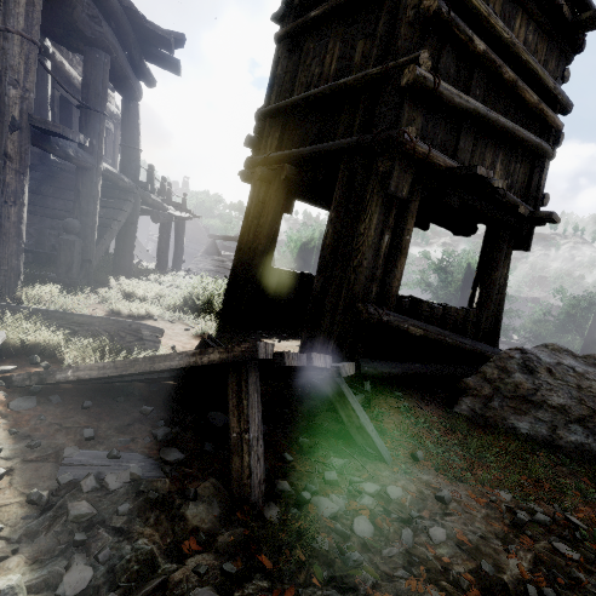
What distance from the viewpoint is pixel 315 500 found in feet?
7.18

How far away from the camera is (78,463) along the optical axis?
2.13m

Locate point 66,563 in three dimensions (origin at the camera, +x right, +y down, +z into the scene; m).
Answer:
(-0.99, 1.13, 1.59)

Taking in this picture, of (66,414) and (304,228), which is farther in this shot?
(304,228)

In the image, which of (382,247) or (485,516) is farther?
(382,247)

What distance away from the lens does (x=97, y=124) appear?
7146 mm

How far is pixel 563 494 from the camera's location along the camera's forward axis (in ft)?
8.78

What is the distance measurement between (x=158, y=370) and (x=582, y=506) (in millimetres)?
3161

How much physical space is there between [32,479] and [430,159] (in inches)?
188

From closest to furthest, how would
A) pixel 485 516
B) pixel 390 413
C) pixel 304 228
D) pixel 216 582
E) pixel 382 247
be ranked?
pixel 216 582 < pixel 485 516 < pixel 390 413 < pixel 382 247 < pixel 304 228

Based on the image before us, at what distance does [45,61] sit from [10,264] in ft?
22.1

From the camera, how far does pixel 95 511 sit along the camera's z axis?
5.82 ft

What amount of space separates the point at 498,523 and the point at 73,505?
2.40m

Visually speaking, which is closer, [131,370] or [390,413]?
[131,370]

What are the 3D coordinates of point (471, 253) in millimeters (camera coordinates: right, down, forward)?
(15979, -3981, 36020)

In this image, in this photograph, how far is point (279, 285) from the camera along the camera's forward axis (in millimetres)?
8072

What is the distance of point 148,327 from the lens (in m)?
3.88

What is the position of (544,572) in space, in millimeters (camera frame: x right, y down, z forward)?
(1292, 1443, 1978)

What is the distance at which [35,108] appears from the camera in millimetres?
9018

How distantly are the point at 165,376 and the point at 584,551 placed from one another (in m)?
2.83

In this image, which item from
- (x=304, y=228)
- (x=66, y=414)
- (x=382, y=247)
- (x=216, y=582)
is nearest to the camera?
(x=216, y=582)

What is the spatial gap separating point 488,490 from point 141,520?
90.5 inches

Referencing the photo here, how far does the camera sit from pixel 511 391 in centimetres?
446
